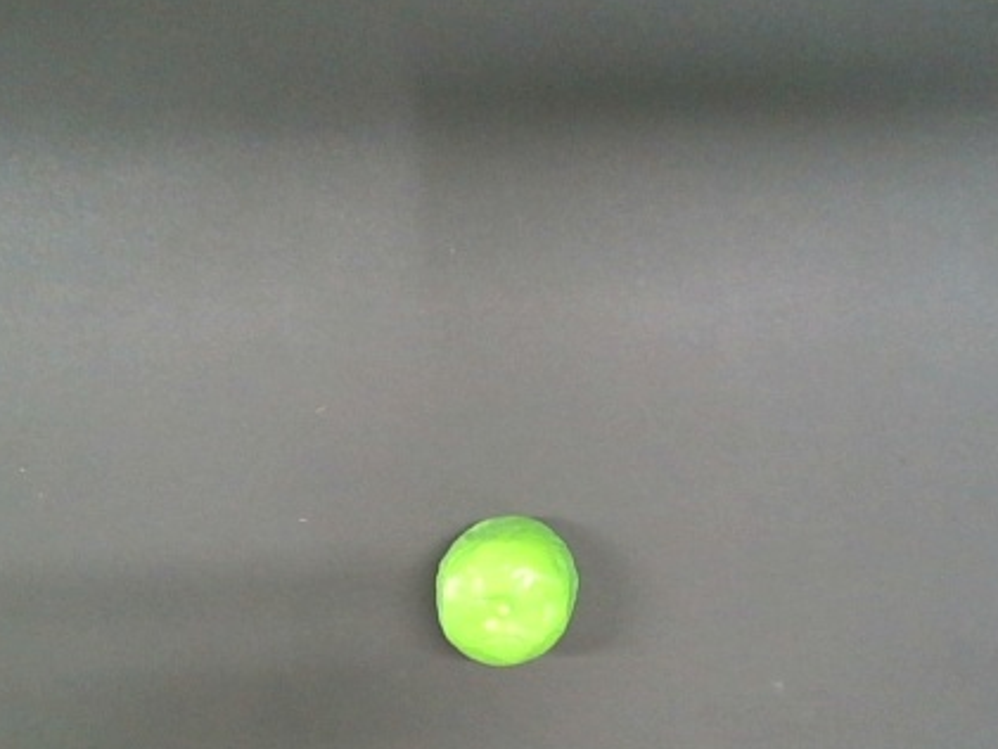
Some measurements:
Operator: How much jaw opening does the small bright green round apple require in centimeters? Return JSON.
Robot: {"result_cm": 7.3}
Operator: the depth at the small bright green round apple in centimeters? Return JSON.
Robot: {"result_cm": 45.6}
